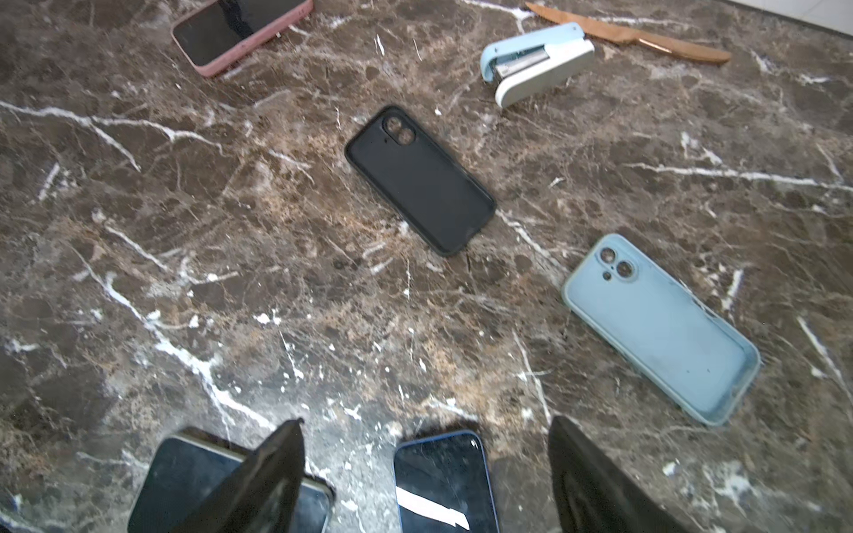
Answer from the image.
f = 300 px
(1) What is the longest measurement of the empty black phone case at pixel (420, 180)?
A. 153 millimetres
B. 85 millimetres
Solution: A
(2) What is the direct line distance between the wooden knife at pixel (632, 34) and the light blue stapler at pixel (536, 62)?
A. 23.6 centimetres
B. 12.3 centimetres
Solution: B
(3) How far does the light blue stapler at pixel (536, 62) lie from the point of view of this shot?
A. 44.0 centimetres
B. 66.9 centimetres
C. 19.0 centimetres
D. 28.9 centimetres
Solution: D
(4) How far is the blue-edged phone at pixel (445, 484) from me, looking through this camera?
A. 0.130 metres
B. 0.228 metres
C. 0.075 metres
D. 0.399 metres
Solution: B
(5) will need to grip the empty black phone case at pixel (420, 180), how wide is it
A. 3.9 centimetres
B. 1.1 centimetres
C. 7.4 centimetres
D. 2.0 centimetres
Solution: C
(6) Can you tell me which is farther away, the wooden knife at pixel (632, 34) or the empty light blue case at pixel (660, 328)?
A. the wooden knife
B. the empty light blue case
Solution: A
